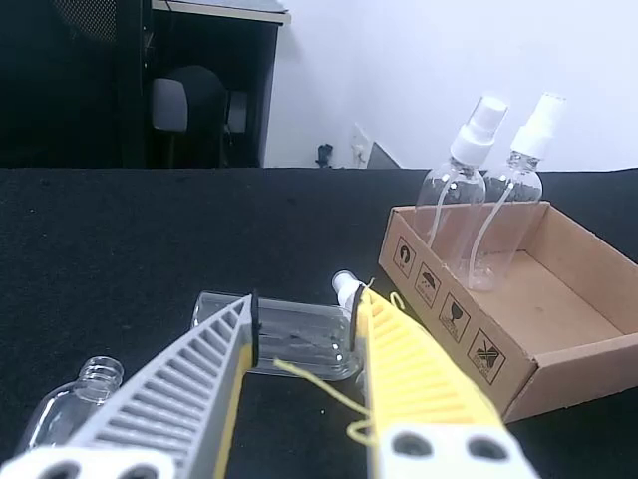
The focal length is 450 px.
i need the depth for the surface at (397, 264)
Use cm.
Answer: 33.8 cm
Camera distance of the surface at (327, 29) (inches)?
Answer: 59.4 in
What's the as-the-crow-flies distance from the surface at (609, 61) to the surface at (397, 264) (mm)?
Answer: 621 mm
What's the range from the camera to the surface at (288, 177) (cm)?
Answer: 46.4 cm
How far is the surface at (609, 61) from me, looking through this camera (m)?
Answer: 0.707 m
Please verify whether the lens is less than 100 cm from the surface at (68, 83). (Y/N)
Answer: Y
